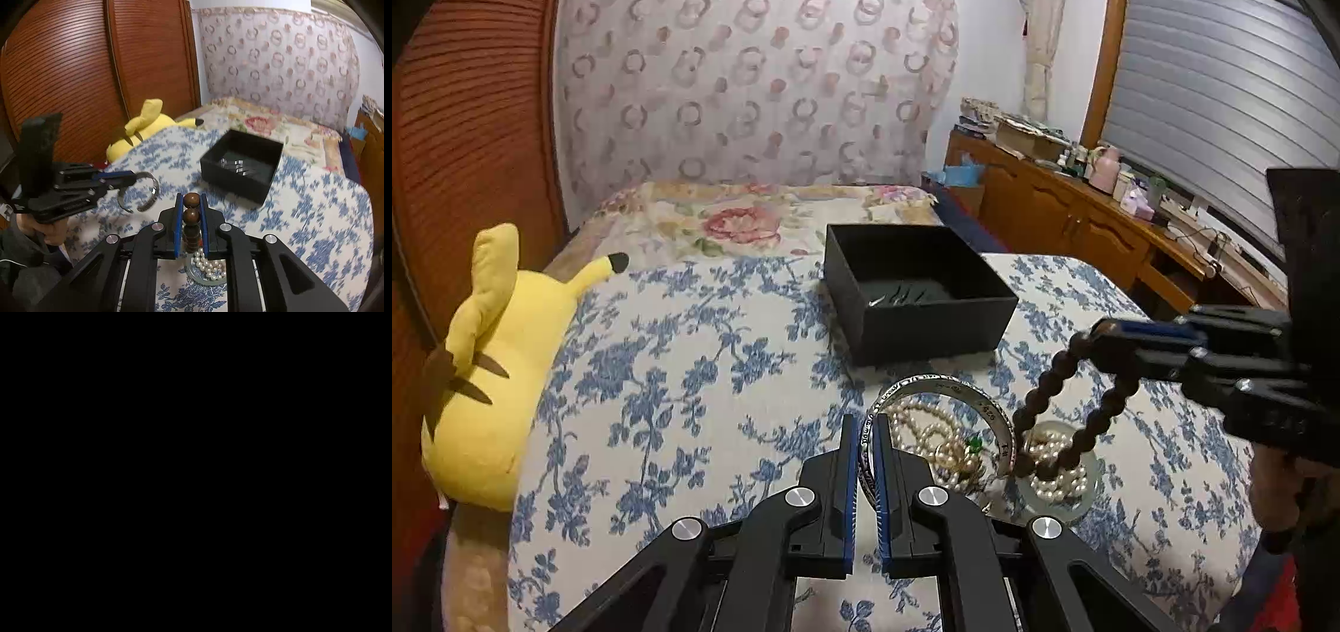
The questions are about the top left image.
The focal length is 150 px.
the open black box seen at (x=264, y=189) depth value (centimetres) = 20.1
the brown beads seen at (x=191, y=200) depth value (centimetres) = 11.3
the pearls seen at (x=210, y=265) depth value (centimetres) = 15.7
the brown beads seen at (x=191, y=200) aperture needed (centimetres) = 1.3
